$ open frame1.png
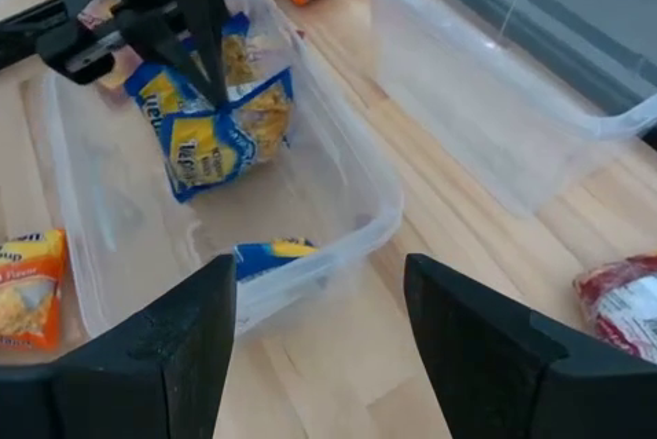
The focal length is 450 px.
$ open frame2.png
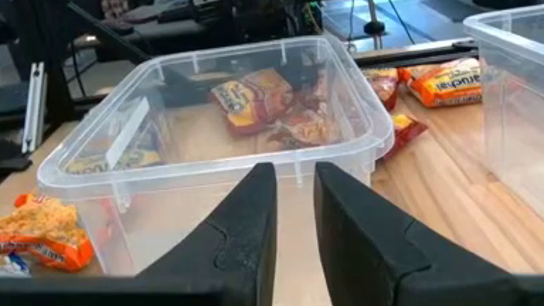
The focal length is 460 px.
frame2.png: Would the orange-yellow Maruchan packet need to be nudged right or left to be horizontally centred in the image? Right.
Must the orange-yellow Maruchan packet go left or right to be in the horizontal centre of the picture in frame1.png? Right.
